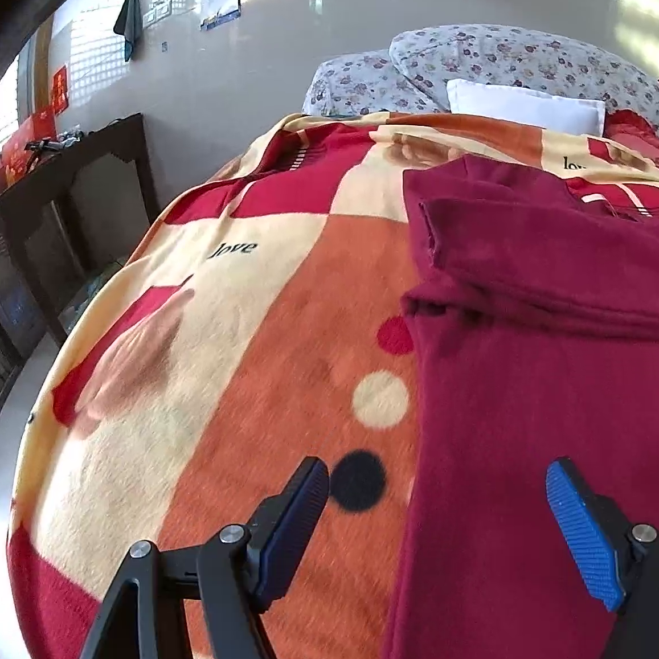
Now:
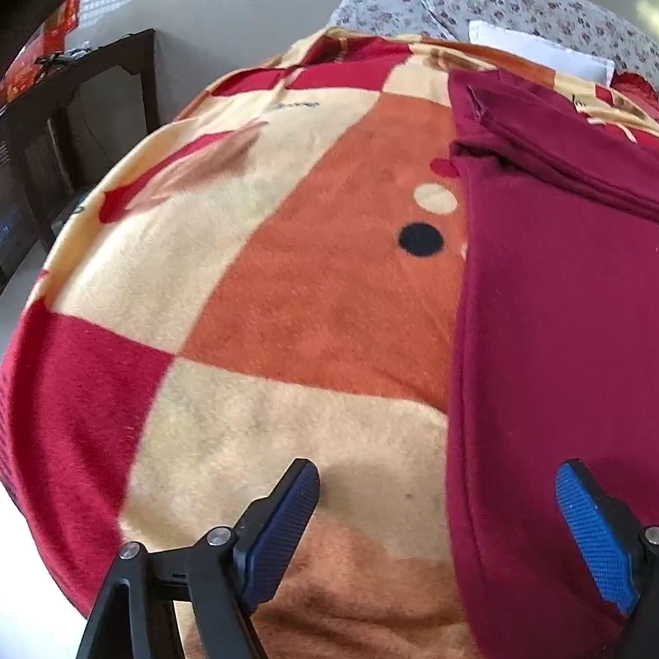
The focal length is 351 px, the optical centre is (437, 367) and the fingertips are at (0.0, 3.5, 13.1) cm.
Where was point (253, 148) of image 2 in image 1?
[174, 342]
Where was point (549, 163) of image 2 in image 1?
[530, 302]
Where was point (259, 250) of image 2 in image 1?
[183, 512]
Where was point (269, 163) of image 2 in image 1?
[190, 367]
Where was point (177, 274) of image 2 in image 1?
[118, 533]
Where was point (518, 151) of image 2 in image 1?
[487, 296]
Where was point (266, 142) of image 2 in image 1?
[188, 330]
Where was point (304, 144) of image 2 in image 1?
[227, 330]
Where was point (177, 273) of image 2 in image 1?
[118, 531]
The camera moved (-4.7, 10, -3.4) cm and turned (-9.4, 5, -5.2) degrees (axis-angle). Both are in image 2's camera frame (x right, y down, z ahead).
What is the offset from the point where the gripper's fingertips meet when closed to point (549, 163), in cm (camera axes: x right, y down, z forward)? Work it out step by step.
Match in image 1: (530, 302)
Lens distortion: too large to triangulate
Depth by eye ≈ 25.0 cm
Right of the camera ≈ 9.5 cm
Down from the camera ≈ -17.3 cm
Offset = (right, down, depth) - fingertips = (9.5, -17.3, 25.0) - (0.0, 3.5, 13.1) = (9.5, -20.8, 11.9) cm
Between the fingers? no
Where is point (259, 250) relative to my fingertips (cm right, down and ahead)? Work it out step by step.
Match in image 1: (183, 512)
Lens distortion: too large to triangulate
Depth by eye ≈ 16.0 cm
Right of the camera ≈ -9.4 cm
Down from the camera ≈ -6.1 cm
Offset = (right, down, depth) - fingertips = (-9.4, -6.1, 16.0) - (0.0, 3.5, 13.1) = (-9.4, -9.6, 2.9) cm
Between the fingers? no
